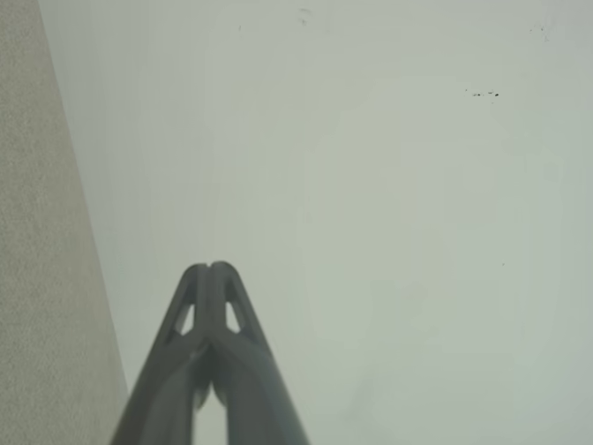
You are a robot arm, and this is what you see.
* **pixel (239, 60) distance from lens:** 55.5cm.
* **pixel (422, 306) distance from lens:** 83.4cm.
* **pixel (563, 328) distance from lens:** 90.4cm.
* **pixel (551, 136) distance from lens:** 67.6cm.
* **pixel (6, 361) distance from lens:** 22.8cm.
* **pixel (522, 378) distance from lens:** 97.6cm.
